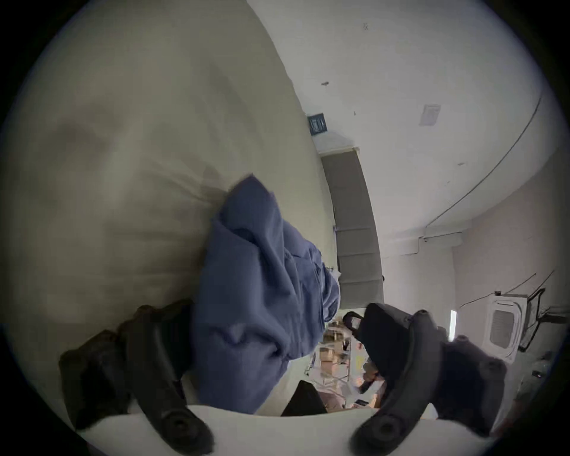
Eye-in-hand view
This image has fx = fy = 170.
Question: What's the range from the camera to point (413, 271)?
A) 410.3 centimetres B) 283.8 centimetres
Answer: A

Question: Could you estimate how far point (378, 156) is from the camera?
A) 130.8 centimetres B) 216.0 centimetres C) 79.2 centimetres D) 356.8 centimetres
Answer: A

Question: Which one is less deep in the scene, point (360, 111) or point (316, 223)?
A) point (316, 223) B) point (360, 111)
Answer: A

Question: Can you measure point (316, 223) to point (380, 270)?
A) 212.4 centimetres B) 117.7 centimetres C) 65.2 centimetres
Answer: C

